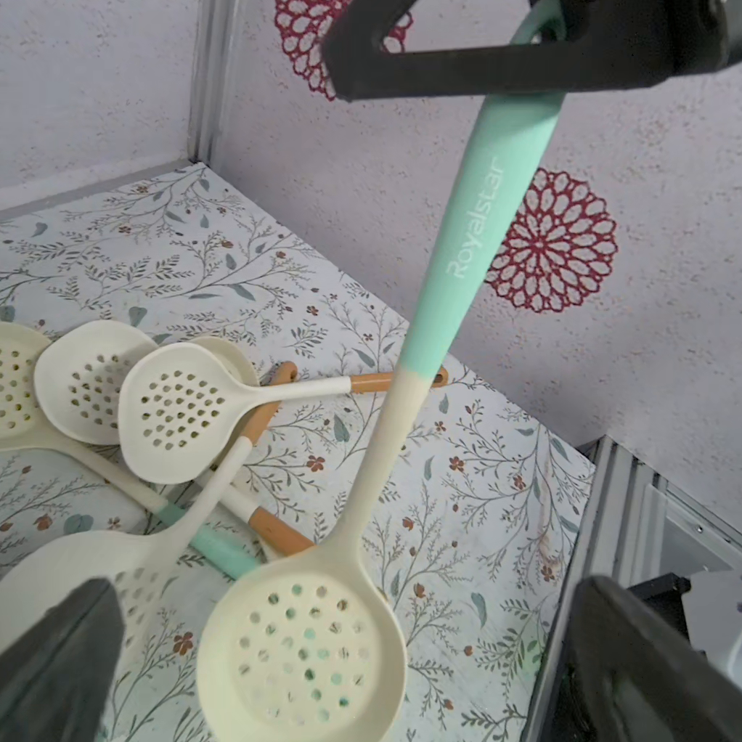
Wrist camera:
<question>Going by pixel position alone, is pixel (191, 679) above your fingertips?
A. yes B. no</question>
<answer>B</answer>
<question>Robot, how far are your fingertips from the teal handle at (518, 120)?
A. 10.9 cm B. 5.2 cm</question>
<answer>A</answer>
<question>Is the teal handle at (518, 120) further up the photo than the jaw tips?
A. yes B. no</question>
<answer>A</answer>
